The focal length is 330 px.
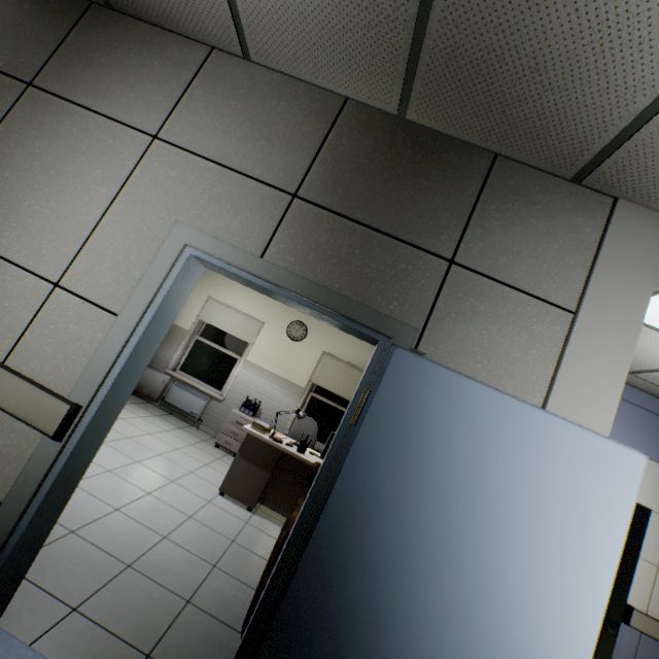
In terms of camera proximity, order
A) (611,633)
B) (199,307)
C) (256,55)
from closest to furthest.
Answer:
(256,55)
(611,633)
(199,307)

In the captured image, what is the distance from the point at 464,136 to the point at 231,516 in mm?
4168

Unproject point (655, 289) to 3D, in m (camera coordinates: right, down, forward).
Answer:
(2.19, -0.27, 2.22)

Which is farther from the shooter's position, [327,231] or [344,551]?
[327,231]

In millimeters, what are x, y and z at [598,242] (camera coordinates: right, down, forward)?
(1401, -453, 1715)

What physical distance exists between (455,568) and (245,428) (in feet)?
10.9

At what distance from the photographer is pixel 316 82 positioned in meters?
1.92

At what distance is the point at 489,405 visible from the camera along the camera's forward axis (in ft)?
4.67

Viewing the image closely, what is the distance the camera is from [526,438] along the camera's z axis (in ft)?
4.52

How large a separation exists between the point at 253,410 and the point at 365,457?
509cm

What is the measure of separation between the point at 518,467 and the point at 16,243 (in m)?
2.74

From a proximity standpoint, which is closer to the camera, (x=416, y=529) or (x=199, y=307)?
(x=416, y=529)

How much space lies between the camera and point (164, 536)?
2.86 meters

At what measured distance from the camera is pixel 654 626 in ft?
10.7

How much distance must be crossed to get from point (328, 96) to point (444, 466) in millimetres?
2095

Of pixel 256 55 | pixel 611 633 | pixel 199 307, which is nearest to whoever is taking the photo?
pixel 256 55

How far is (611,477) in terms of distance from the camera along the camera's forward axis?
1.31 meters

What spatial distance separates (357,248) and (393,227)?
0.75 ft

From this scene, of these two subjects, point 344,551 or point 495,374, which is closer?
point 344,551

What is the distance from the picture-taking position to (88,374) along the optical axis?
5.31 ft

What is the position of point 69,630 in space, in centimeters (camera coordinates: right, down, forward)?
(-139, 161, 176)

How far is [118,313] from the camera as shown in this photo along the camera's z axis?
171cm

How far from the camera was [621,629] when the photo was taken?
3.30 m
